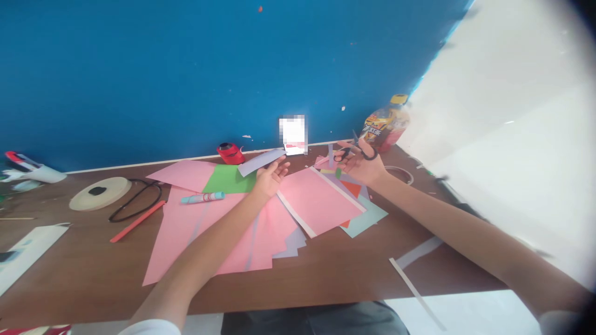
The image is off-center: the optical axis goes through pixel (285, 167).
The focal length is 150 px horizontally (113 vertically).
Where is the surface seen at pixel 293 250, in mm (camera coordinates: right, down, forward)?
(16, 218, 287)

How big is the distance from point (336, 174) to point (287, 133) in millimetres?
220

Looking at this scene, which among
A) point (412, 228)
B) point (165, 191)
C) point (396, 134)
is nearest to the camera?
point (412, 228)

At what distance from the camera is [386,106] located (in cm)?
42.2

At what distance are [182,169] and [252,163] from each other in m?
0.244

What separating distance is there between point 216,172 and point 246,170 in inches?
4.83

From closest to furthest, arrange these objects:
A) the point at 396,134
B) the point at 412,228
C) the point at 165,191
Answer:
the point at 412,228
the point at 396,134
the point at 165,191

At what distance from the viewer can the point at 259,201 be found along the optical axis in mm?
339

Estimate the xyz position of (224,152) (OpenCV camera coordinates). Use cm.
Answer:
(-18.5, -6.0, 44.5)

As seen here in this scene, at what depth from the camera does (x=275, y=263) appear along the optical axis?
272 mm

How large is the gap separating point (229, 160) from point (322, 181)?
30.2cm

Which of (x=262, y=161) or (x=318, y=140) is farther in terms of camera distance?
(x=318, y=140)

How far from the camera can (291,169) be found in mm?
457

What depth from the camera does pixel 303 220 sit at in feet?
1.072

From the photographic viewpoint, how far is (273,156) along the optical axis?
459mm

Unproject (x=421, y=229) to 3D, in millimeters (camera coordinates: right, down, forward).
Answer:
(273, 165, 292)

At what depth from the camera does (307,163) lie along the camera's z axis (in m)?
0.472

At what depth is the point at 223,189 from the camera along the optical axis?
16.60 inches

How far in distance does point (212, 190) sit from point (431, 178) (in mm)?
593

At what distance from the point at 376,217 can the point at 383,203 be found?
0.168 ft

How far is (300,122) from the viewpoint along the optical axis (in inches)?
17.16

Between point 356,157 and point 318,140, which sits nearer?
point 356,157

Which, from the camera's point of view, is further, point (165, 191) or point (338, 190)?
point (165, 191)
